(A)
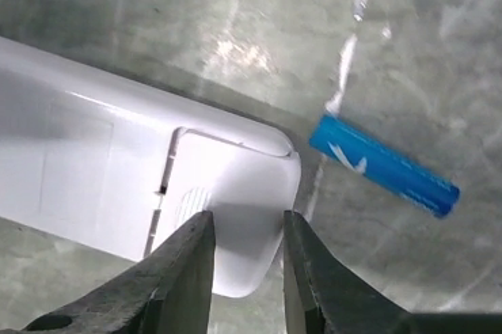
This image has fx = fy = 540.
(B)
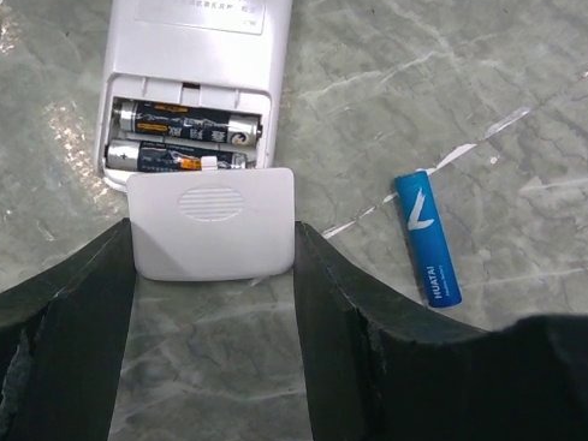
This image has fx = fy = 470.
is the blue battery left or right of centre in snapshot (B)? right
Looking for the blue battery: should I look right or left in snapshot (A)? right
